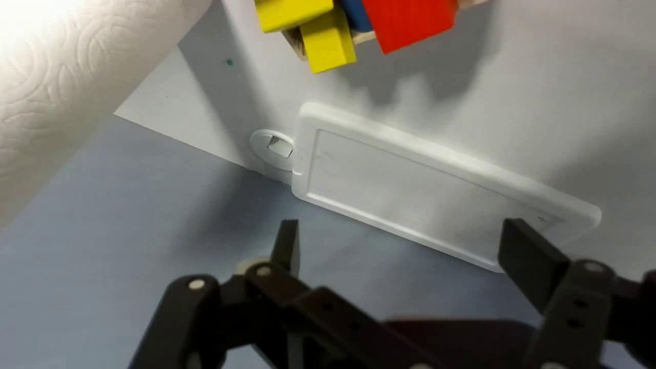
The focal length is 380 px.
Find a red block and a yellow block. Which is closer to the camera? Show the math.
Red block: pixel (408, 21), depth: about 19.3 cm
Yellow block: pixel (324, 31), depth: about 23.7 cm
Compare the depths: 19.3 < 23.7
Answer: red block
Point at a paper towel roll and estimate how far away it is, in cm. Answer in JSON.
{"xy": [83, 46], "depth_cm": 22.9}
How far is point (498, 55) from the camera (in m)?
0.284
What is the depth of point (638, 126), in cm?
29.2
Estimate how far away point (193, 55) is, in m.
0.406
